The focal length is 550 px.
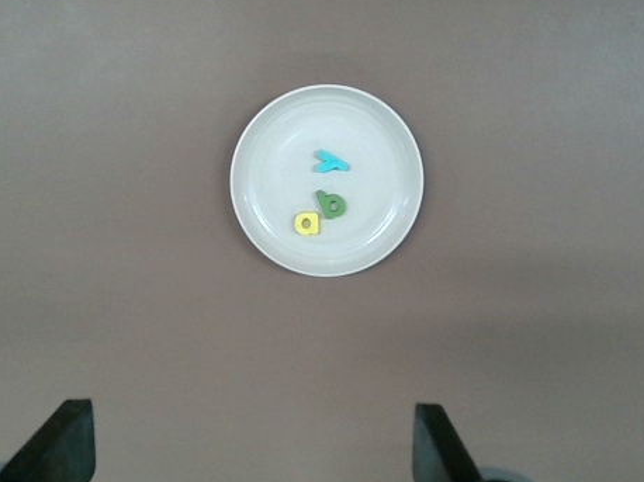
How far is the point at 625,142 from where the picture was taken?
57.9cm

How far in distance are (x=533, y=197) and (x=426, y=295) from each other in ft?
0.51

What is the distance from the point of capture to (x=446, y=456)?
123 millimetres

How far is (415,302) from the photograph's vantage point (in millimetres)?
611

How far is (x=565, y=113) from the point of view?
0.57m

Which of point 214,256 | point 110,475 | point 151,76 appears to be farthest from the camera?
point 110,475

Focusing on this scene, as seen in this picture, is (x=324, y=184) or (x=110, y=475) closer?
(x=324, y=184)

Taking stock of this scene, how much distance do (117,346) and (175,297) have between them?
0.09 metres

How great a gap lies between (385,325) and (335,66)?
0.939 ft

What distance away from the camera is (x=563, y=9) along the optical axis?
550 millimetres

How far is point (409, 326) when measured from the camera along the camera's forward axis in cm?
61.7

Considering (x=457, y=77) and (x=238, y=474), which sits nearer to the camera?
(x=457, y=77)

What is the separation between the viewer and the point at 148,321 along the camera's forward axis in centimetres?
61.0

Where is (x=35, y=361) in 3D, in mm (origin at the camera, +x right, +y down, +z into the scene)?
(-332, 140, 618)

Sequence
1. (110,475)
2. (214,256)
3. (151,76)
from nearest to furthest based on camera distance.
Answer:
1. (151,76)
2. (214,256)
3. (110,475)

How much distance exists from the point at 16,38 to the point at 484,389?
2.095ft

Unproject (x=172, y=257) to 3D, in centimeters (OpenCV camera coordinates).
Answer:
(-16.6, 1.8, 59.5)

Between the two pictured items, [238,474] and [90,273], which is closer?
[90,273]

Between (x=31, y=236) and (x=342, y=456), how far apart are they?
0.43m

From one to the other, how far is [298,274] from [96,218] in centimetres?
23.1

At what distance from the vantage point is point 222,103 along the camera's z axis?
1.845 ft

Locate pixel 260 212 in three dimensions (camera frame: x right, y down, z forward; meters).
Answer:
(-0.066, -0.030, 0.579)

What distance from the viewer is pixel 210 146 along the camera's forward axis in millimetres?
571
